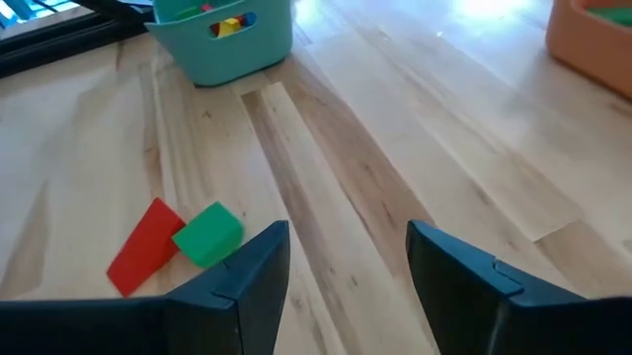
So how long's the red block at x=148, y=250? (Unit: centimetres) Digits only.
6.4
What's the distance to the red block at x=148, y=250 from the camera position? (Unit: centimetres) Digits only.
21.7
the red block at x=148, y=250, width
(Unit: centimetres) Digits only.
3.1
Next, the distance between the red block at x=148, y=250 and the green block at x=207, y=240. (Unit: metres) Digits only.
0.045
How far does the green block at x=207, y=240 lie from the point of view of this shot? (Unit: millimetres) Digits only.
210
